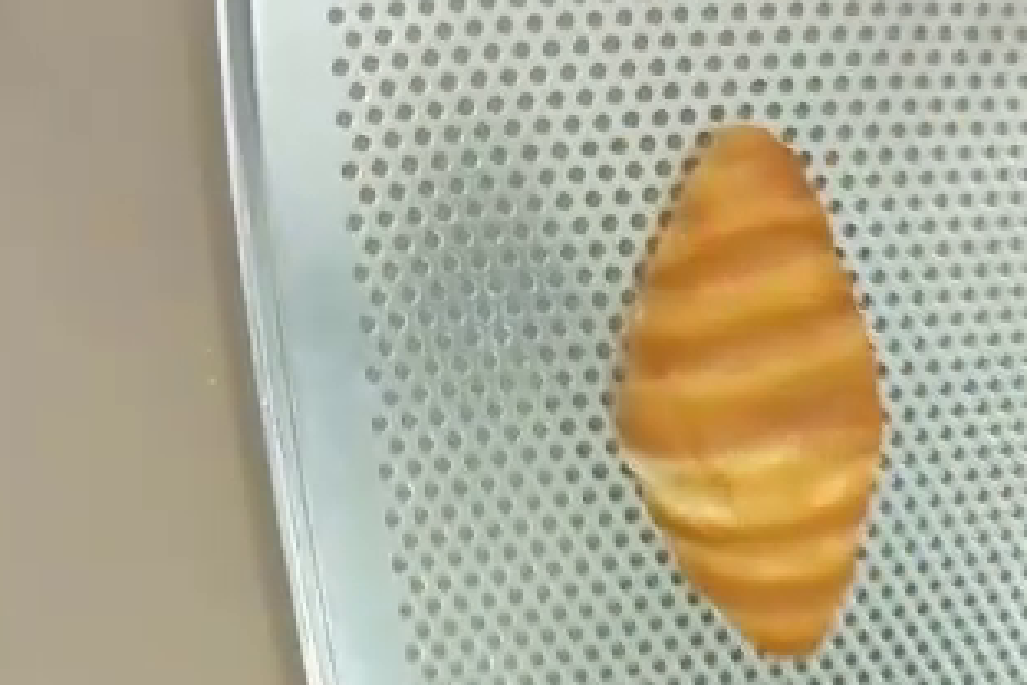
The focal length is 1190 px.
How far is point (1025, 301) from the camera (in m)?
0.35
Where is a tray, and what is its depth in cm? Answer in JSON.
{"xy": [482, 64], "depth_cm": 30.5}
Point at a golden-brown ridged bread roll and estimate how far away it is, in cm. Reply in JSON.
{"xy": [752, 383], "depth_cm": 29.6}
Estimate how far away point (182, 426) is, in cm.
31.8
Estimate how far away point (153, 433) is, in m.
0.32
